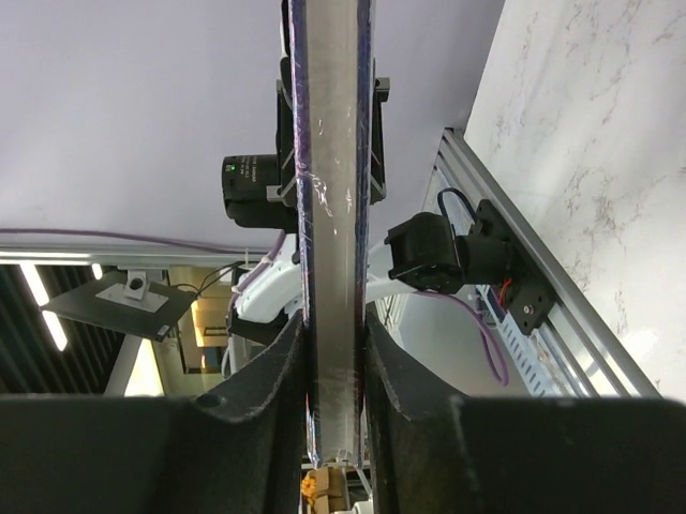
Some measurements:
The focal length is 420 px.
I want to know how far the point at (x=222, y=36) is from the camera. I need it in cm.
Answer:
61.3 centimetres
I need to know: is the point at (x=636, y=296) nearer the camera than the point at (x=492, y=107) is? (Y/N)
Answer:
Y
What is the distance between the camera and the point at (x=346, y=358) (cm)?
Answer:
12.3 centimetres
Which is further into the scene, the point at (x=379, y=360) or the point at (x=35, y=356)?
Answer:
the point at (x=35, y=356)
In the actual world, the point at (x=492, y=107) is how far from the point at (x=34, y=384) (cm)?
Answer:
400.4 centimetres
